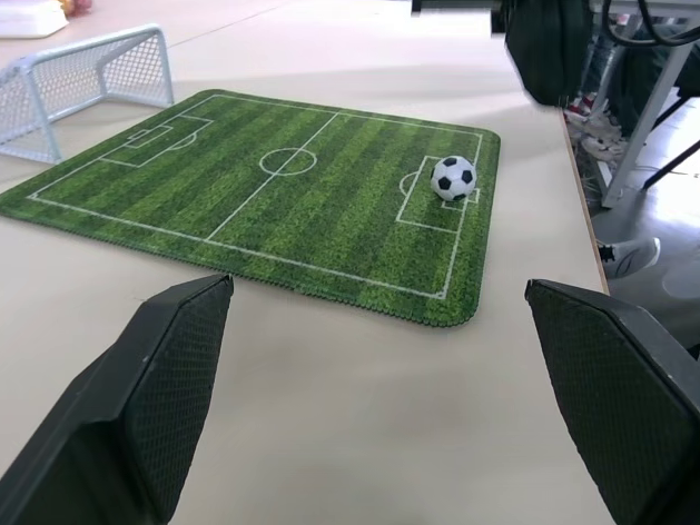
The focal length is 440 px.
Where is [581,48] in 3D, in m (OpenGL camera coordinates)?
(0.107, 0.099, -0.200)

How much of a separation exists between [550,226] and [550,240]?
13 millimetres

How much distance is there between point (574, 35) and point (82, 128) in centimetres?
29.9

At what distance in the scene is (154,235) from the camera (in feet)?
0.656

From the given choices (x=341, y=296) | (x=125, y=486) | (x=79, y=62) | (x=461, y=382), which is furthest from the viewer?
(x=79, y=62)

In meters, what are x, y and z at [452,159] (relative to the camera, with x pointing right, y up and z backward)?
(0.053, 0.053, -0.227)

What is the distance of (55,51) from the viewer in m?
0.224

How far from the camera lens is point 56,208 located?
0.214 meters

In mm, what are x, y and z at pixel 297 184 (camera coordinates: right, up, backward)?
(-29, 43, -240)

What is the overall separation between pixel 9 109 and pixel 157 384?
0.287 meters

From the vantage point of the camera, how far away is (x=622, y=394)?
0.068 meters

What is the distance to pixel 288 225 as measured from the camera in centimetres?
20.9

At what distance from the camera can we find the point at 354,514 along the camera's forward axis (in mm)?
109

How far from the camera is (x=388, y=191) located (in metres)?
0.236

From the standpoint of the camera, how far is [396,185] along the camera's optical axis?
0.794ft

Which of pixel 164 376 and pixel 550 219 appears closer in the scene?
pixel 164 376

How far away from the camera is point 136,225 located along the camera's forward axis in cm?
20.5

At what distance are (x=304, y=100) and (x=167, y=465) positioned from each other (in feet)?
1.081

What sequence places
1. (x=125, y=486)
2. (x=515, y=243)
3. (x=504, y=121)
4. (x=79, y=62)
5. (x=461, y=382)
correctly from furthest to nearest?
(x=504, y=121) → (x=79, y=62) → (x=515, y=243) → (x=461, y=382) → (x=125, y=486)

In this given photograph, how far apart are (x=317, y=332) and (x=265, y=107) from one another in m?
0.230

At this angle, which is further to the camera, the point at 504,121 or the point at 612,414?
the point at 504,121

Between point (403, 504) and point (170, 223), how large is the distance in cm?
16.0

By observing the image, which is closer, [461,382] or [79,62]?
[461,382]
